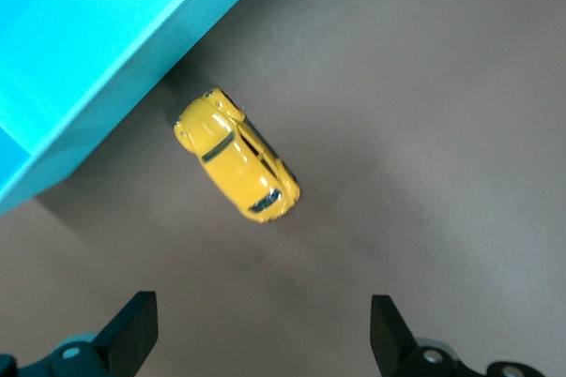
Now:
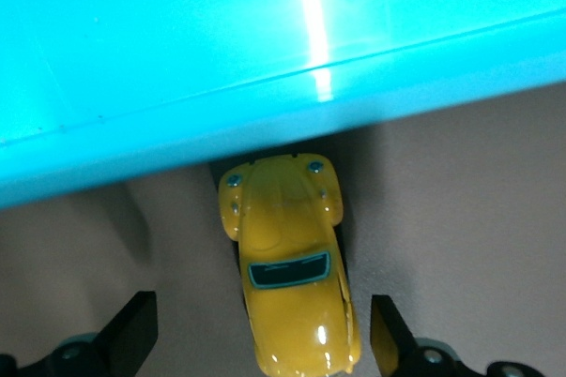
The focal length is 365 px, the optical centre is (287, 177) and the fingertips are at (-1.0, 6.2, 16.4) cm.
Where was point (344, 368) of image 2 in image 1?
[282, 188]
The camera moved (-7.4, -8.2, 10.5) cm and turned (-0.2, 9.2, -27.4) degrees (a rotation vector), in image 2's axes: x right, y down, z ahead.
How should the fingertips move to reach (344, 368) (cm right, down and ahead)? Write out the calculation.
Same point in image 1: (282, 188)
Lens distortion: small
With the camera's turn undone = (282, 188) rotated by (0.2, -9.2, 27.4) degrees = (221, 169)
Disparity in y = 169 - 368 = -199 px
Pixels from centre = 169 - 177 = -8 px
Depth = (focal length * move down - pixels from centre * move ahead) / disparity = (365 * (-8.2) - (-8) * 10.5) / (-199) = (-2993 - (-84)) / (-199) = -2909 / (-199) = 14.6 cm
Right of the camera = (x - centre x) * depth / focal length = (344 - 287) * 14.6 / 365 = 2.3 cm
Down from the camera = (y - centre y) * depth / focal length = (368 - 177) * 14.6 / 365 = 7.6 cm
From the fingertips = (right, down, depth) - fingertips = (2.3, 7.6, 14.6) - (-1.0, 6.2, 16.4) = (3.3, 1.4, -1.8) cm
Is that point where the fingertips would close? maybe
